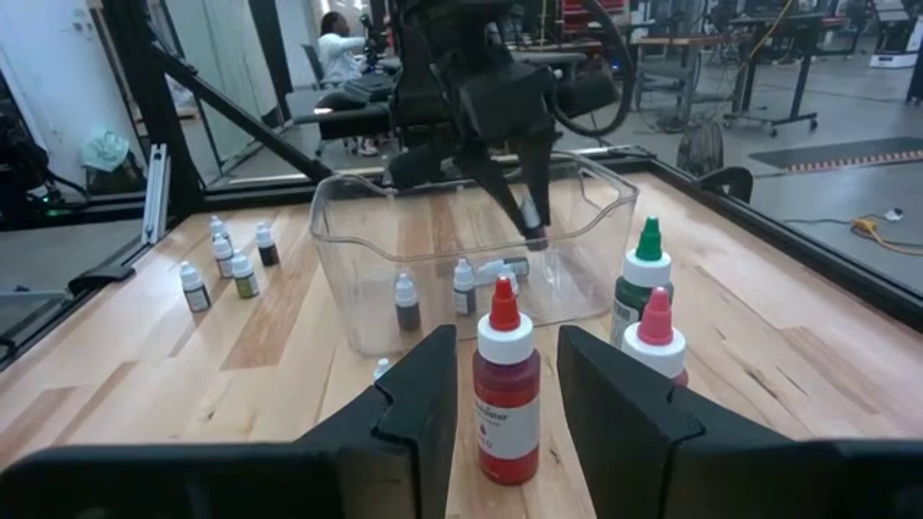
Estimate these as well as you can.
If the red-capped bottle at pixel (508,361) and the cap at pixel (405,293) were towed in a line straight toward the camera, would the red-capped bottle at pixel (508,361) be in front?

yes

In a nearest-first ordering of the cap at pixel (405,293) and the red-capped bottle at pixel (508,361) by distance from the camera, would placing the red-capped bottle at pixel (508,361) second be correct or wrong?

wrong

